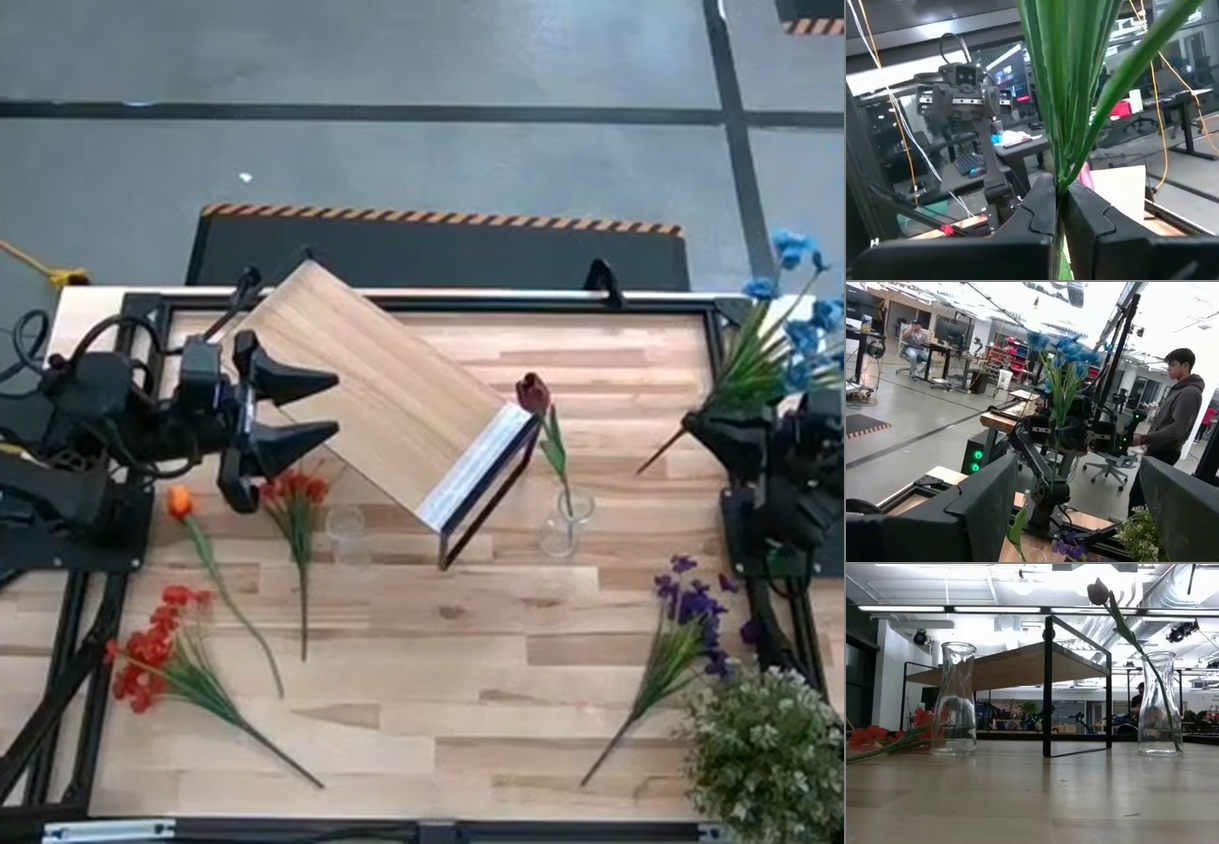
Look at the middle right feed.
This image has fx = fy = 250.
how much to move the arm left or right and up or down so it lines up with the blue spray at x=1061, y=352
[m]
0.008 m to the left, 0.018 m up
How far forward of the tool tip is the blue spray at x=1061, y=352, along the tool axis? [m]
0.433 m
